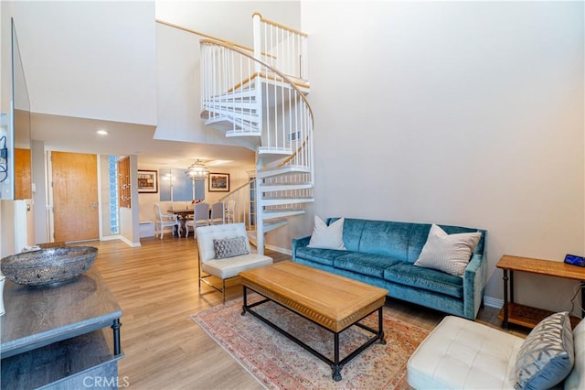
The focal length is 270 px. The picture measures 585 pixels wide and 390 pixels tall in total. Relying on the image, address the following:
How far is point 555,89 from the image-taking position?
7.96ft

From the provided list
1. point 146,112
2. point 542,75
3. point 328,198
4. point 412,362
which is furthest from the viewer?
point 328,198

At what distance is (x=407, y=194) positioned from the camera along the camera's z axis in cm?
343

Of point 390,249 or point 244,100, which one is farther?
point 244,100

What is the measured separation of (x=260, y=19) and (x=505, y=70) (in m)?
3.06

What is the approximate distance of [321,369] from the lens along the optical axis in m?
1.90

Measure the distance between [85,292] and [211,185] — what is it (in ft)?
27.4

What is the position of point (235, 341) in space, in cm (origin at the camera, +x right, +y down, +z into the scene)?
(-47, 121, 223)

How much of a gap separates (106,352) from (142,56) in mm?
3485

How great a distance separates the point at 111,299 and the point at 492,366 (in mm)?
1883

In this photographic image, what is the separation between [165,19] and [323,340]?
6.98 metres

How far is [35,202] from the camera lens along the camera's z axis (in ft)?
15.8

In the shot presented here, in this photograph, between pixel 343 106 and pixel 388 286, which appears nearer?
pixel 388 286

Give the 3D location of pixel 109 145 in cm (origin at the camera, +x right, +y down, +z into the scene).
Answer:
(-338, -92, 496)

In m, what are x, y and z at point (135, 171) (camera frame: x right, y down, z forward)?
(-3.60, -0.54, 6.19)

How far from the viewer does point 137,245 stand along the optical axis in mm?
6168

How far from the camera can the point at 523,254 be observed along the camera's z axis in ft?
8.58

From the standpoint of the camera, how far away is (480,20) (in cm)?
280

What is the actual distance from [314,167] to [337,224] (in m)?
1.21

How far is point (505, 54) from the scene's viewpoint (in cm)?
267

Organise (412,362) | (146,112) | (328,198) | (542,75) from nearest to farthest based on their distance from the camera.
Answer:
(412,362)
(542,75)
(146,112)
(328,198)

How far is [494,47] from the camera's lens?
2730 mm
